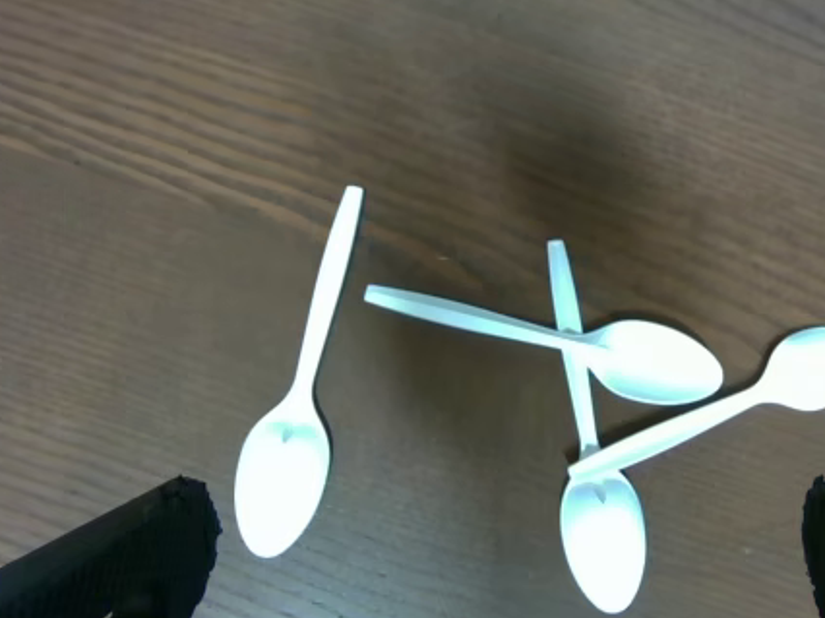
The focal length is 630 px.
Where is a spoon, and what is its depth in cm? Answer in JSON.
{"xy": [285, 456], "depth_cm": 26.5}
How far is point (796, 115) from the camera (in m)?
0.354
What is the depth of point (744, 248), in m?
0.326
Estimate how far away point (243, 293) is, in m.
0.291
